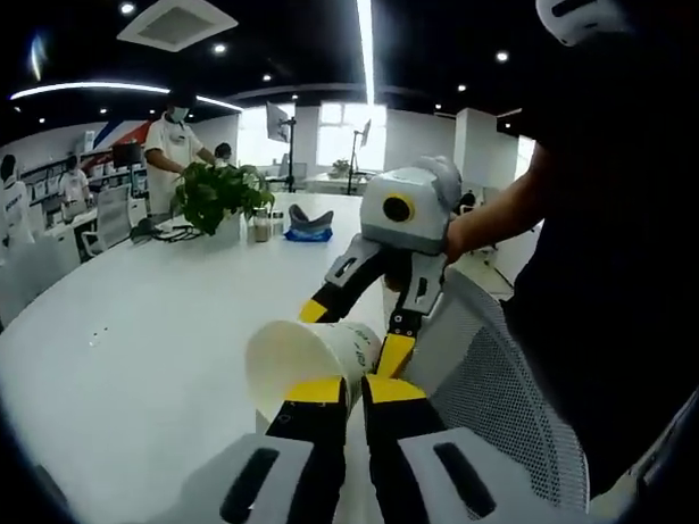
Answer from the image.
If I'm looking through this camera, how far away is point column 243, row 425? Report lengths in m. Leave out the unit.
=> 0.234
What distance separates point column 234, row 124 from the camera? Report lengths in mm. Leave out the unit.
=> 4842
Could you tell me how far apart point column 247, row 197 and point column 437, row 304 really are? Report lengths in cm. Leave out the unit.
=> 76.6
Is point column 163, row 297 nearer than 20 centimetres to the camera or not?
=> No
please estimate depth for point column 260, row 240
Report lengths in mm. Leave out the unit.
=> 846
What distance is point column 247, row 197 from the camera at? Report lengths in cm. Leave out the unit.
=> 76.3
